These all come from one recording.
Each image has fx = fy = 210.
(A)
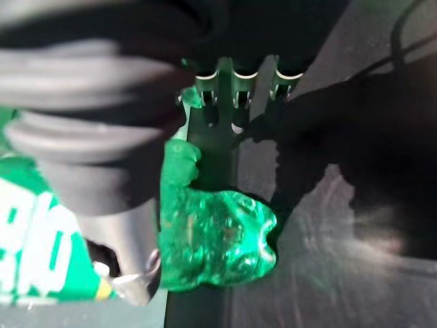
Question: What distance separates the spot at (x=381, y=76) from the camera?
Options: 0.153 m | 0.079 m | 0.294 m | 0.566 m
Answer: 0.153 m

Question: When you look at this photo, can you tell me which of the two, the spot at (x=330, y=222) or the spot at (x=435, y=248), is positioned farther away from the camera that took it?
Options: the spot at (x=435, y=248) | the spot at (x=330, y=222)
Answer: the spot at (x=330, y=222)

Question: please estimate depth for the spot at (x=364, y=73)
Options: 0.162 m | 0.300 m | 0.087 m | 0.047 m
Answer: 0.162 m

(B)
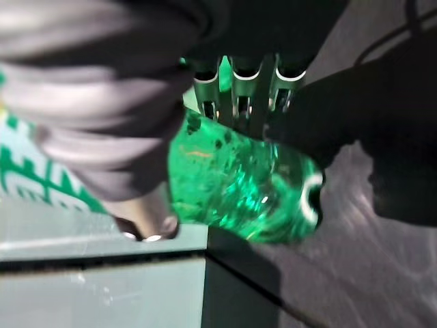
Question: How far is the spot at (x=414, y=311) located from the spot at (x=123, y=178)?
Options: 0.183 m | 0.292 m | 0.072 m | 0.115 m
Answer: 0.183 m

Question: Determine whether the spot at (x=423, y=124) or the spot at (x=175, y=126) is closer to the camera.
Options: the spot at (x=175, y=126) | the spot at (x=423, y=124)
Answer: the spot at (x=175, y=126)

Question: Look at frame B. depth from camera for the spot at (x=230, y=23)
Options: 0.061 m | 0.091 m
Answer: 0.061 m

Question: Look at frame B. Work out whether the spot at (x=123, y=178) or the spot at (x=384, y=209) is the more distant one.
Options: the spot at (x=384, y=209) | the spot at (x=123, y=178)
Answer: the spot at (x=384, y=209)

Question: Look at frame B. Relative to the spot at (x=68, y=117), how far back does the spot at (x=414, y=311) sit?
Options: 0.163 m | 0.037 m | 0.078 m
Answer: 0.078 m

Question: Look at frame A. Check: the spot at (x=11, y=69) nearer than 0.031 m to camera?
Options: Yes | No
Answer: No

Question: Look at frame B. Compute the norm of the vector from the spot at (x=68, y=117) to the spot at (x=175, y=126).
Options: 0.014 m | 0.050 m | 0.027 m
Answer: 0.027 m

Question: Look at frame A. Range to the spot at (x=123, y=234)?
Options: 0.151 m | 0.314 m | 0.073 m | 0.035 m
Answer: 0.073 m

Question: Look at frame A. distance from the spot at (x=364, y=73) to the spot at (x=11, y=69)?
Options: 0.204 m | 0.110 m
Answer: 0.204 m

